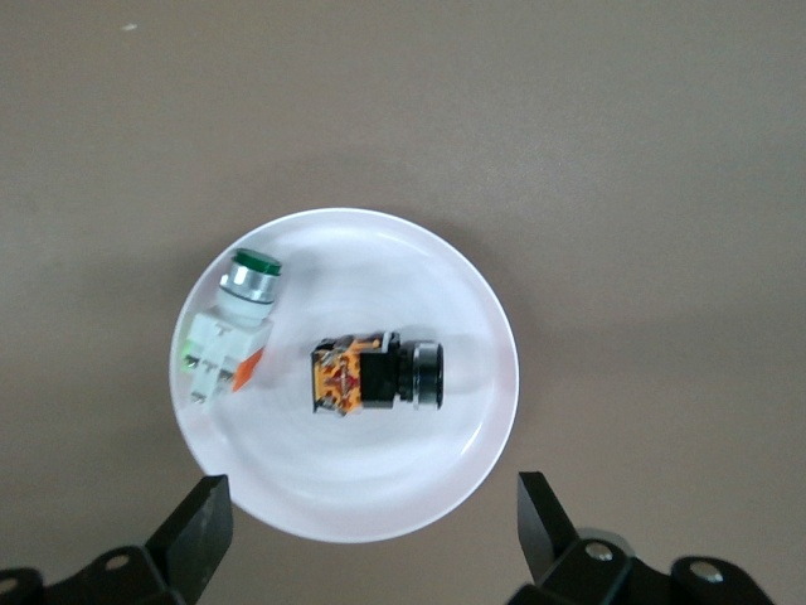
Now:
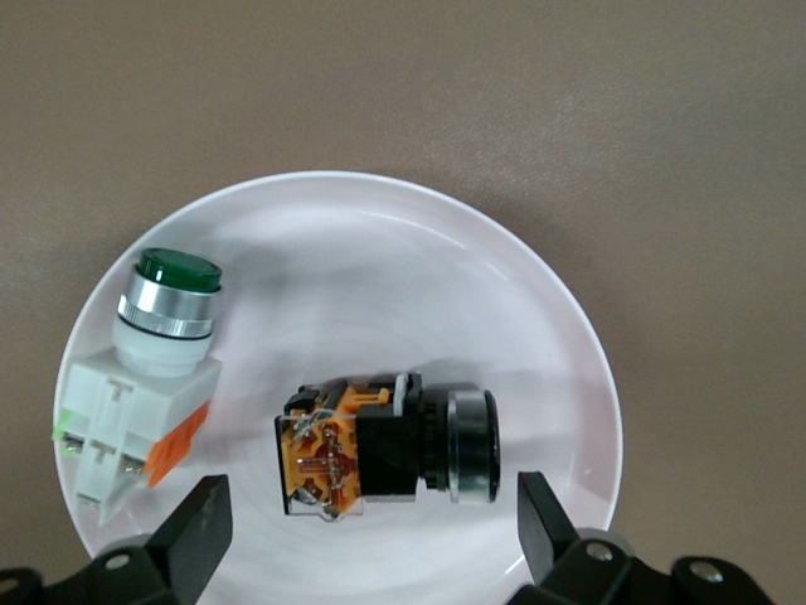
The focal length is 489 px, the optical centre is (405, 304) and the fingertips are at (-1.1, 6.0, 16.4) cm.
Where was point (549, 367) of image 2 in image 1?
[478, 332]
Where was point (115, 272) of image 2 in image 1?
[219, 261]
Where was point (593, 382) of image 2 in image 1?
[503, 343]
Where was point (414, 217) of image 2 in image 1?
[400, 237]
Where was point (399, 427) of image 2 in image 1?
[385, 360]
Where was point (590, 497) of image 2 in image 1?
[499, 415]
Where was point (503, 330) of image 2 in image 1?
[450, 308]
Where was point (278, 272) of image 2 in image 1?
[313, 266]
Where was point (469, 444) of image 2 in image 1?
[425, 373]
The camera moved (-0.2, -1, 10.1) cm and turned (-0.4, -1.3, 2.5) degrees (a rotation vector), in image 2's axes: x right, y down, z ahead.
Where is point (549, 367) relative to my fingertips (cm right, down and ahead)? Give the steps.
Match in image 1: (478, 332)
Lens distortion: small
With the camera's turn undone = (478, 332) rotated by (0.4, 1.3, -2.5) degrees = (490, 325)
Parallax in x = 490 − 549 = -59 px
Pixels from centre = 490 − 405 = 85 px
Depth = (focal length × move right − pixels from centre × move ahead) ÷ parallax = (489 × (-0.2) − 85 × 10.1) ÷ (-59) = (-97.8 − 858.5) ÷ (-59) = -956.3 ÷ (-59) = 16.2 cm
Right of the camera = (x − centre x) × depth ÷ focal length = (549 − 405) × 16.2 ÷ 489 = 4.8 cm
Down from the camera = (y − centre y) × depth ÷ focal length = (367 − 304) × 16.2 ÷ 489 = 2.1 cm
Offset = (right, down, depth) − fingertips = (4.8, 2.1, 16.2) − (-1.1, 6.0, 16.4) = (5.9, -3.9, -0.2) cm
Would closing now pinch that exact spot? no
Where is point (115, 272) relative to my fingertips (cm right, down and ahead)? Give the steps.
Match in image 1: (219, 261)
Lens distortion: small
With the camera's turn undone = (219, 261) rotated by (0.4, 1.3, -2.5) degrees = (230, 266)
Parallax in x = 230 − 115 = 115 px
Pixels from centre = 230 − 405 = -175 px
Depth = (focal length × move right − pixels from centre × move ahead) ÷ parallax = (489 × (-0.2) − (-175) × 10.1) ÷ 115 = (-97.8 − (-1767.5)) ÷ 115 = 1669.7 ÷ 115 = 14.5 cm
Right of the camera = (x − centre x) × depth ÷ focal length = (115 − 405) × 14.5 ÷ 489 = -8.6 cm
Down from the camera = (y − centre y) × depth ÷ focal length = (272 − 304) × 14.5 ÷ 489 = -0.9 cm
Offset = (right, down, depth) − fingertips = (-8.6, -0.9, 14.5) − (-1.1, 6.0, 16.4) = (-7.5, -6.9, -1.9) cm
Would closing now pinch that exact spot? no
